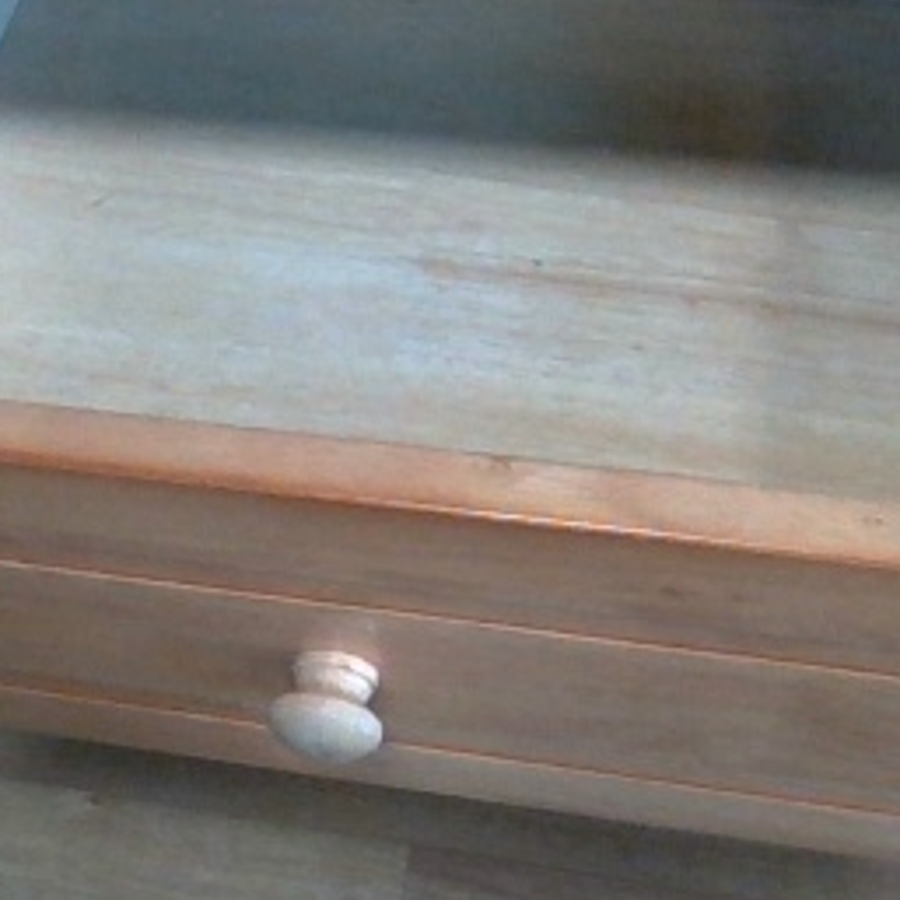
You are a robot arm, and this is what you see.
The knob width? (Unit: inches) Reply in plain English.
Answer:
Looks like 0.9 inches.
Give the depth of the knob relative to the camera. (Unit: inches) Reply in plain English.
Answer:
Maybe 11.8 inches.
